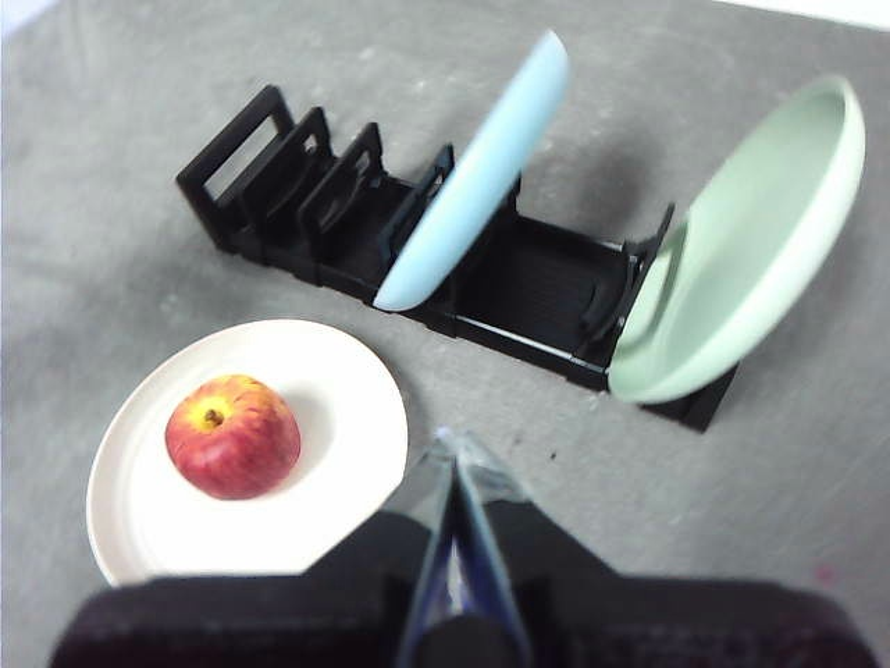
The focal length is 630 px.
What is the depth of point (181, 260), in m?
0.52
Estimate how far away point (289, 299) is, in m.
0.49
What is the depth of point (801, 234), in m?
0.25
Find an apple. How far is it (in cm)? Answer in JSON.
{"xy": [232, 434], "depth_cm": 35.4}
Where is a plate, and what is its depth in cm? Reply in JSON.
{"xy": [153, 525], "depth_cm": 39.2}
